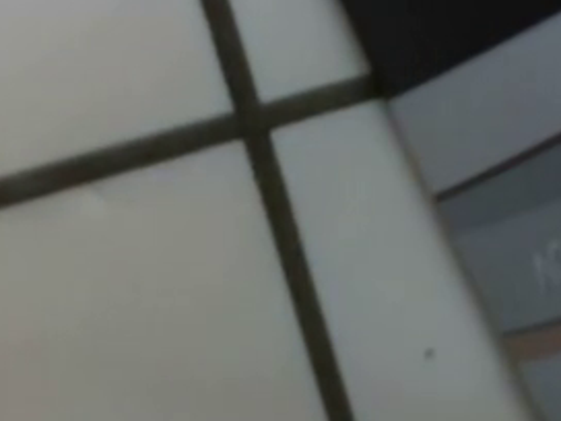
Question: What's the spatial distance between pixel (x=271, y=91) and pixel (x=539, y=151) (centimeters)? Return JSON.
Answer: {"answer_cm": 2.8}

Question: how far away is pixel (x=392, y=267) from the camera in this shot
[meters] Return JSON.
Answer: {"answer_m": 0.131}

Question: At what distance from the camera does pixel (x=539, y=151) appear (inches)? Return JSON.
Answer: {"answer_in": 5.0}

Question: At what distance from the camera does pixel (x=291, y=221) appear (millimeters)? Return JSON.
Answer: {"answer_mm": 129}

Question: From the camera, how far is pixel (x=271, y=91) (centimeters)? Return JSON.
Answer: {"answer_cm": 13.0}

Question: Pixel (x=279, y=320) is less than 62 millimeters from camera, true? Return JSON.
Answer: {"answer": false}

